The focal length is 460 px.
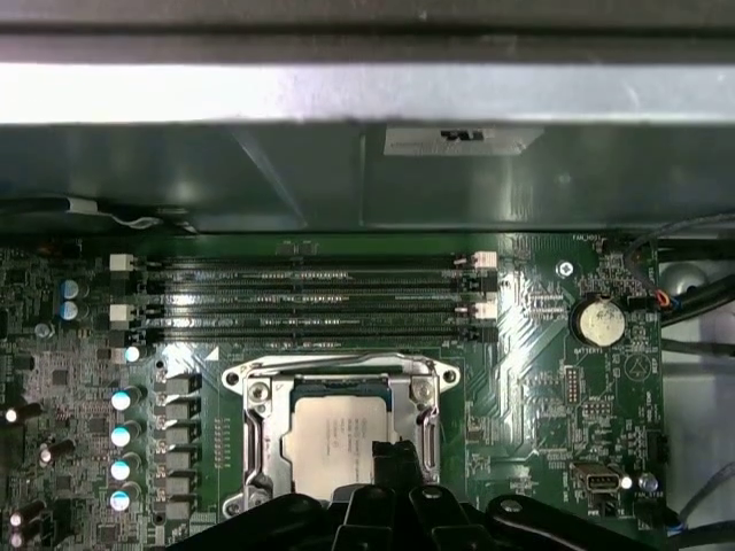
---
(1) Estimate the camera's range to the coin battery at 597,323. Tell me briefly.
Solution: The depth is 7.7 inches.
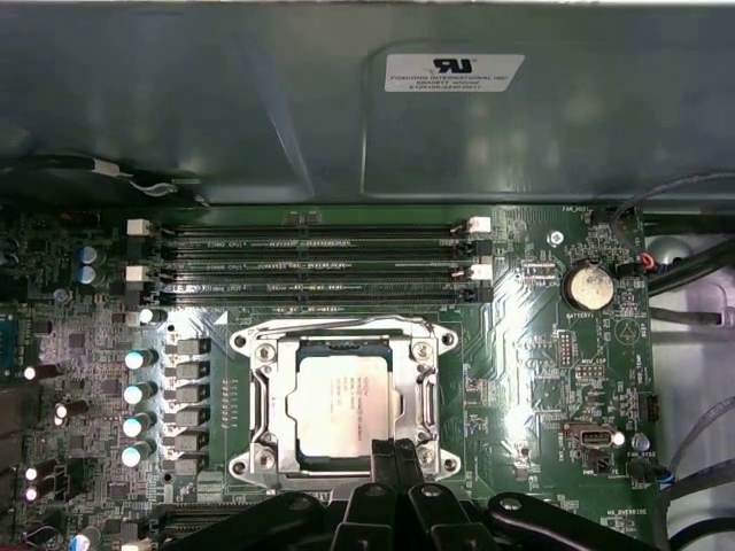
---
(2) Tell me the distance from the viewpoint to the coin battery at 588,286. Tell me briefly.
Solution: 8.1 inches, roughly.
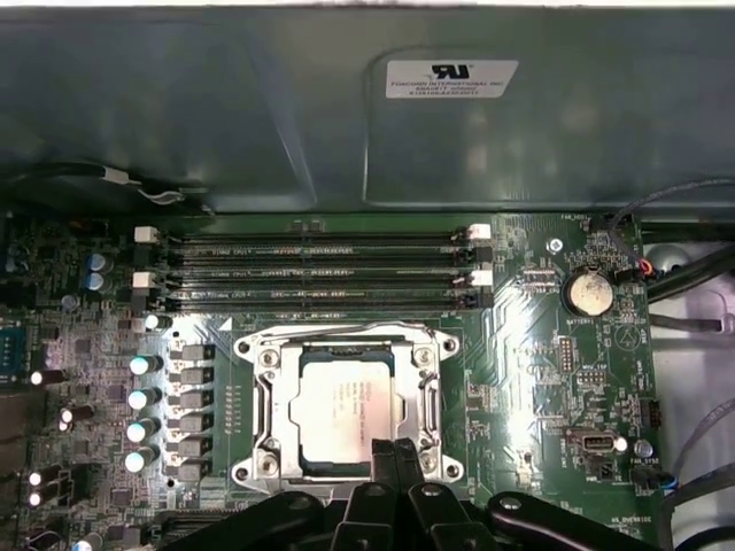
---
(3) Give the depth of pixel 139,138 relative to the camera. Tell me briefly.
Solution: I'd estimate 5.7 inches.
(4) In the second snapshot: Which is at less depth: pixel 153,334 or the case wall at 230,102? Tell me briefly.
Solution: The case wall at 230,102, I think.
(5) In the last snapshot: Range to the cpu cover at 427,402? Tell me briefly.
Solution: About 7.9 inches from the camera.
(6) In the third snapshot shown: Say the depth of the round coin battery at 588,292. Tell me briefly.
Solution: The camera is 8.2 inches from the round coin battery at 588,292.
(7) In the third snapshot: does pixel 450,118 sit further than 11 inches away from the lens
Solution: no
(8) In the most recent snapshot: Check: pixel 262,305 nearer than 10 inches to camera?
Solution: yes
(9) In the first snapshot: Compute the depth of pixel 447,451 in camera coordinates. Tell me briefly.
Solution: Pixel 447,451 sits about 7.8 inches away.
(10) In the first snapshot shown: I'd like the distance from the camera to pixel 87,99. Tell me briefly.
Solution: I'd say 2.0 inches.
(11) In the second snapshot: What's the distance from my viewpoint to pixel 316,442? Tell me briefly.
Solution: Around 7.7 inches.
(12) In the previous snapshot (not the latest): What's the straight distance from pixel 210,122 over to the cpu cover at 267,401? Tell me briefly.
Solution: It's about 4.7 inches.
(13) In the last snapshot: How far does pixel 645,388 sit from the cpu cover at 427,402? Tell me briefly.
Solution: Straight line: 4.1 inches.
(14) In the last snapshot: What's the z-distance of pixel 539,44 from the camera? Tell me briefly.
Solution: 3.7 inches from the camera.
